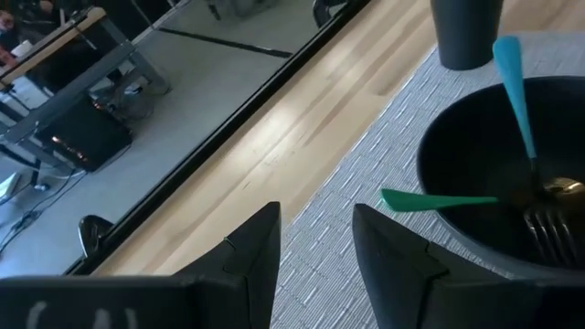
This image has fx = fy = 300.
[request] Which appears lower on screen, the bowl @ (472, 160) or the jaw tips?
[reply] The jaw tips are lower in the picture.
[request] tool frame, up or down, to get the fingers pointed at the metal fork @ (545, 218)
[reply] It's down in the gripper's frame.
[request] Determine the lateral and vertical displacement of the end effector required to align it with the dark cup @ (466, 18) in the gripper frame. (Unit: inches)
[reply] You'd move 7 in right and 4 in up.
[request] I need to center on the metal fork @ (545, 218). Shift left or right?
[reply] Right.
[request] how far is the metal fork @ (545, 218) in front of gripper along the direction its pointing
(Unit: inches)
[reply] 3 in or so.
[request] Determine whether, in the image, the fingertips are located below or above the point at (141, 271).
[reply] The fingertips appear above the point at (141, 271) in the image.
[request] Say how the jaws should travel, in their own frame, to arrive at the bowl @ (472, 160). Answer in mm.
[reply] You'd move 135 mm right, 22 mm down and 133 mm forward.
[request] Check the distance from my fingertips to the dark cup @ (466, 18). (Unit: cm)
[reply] Close to 31 cm.
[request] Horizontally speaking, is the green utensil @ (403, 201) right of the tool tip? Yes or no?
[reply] yes
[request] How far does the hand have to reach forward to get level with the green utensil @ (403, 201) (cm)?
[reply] About 7 cm.
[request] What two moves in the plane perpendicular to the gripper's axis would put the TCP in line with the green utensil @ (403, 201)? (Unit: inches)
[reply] Shift 2 in right and 1 in down.
